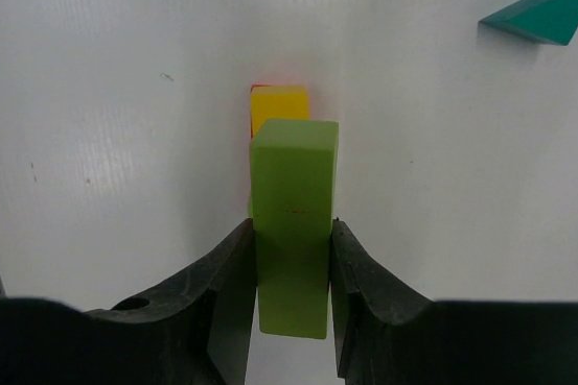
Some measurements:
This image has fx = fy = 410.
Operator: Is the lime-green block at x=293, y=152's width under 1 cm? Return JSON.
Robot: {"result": false}
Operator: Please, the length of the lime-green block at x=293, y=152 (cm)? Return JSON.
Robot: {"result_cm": 7.5}
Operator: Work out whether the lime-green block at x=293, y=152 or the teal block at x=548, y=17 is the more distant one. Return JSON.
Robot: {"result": "teal block"}
